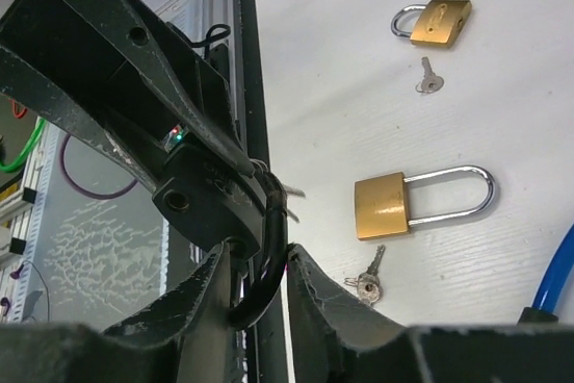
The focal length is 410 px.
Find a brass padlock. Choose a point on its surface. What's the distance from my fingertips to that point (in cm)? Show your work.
Where the fingertips would meet: pixel (259, 251), depth: about 14.9 cm
Brass padlock: pixel (441, 22), depth: about 38.4 cm
Forward = object depth - fingertip depth = 38.4 - 14.9 = 23.5 cm
Right of the fingertips: about 17.1 cm
Down from the fingertips: about -19.1 cm
Straight-line distance = sqrt(forward^2 + right^2 + down^2) = sqrt(23.5^2 + 17.1^2 + (-19.1)^2) = 34.8 cm
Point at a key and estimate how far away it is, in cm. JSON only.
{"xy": [432, 83], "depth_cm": 38.6}
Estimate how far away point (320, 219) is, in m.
0.41
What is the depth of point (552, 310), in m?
0.26
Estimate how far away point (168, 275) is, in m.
0.50
